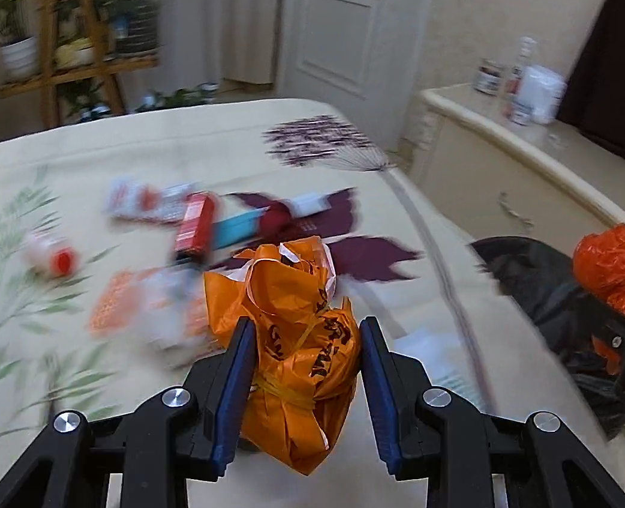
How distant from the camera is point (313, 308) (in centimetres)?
11.4

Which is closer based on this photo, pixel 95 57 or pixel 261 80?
pixel 95 57

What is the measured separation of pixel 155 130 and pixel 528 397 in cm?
39.9

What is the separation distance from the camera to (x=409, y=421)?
7.3cm

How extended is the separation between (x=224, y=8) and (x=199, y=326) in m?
2.03

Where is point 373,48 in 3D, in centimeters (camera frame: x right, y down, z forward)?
(28.4, -94.2, 150.8)

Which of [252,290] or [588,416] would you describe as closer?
[252,290]

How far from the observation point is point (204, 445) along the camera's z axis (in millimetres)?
66

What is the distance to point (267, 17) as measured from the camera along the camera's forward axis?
1754mm

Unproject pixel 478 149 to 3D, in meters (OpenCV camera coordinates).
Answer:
(0.431, -0.264, 0.861)

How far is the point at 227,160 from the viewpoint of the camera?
31.9 centimetres

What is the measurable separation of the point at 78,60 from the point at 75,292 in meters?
1.09

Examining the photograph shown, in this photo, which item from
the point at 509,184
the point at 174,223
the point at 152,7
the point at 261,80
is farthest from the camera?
the point at 261,80

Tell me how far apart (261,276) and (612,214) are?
2.714 feet

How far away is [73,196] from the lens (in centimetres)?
26.0

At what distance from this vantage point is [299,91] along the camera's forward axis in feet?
6.52

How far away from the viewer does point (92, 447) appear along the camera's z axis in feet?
0.20

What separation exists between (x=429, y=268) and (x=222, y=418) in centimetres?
20.1

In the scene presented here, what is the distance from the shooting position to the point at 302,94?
1.98m

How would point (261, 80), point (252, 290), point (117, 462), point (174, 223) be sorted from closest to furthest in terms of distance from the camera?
1. point (117, 462)
2. point (252, 290)
3. point (174, 223)
4. point (261, 80)

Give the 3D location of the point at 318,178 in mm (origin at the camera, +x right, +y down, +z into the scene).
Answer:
(5, -64, 311)

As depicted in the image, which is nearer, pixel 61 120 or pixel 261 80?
pixel 61 120

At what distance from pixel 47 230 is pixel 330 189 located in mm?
232
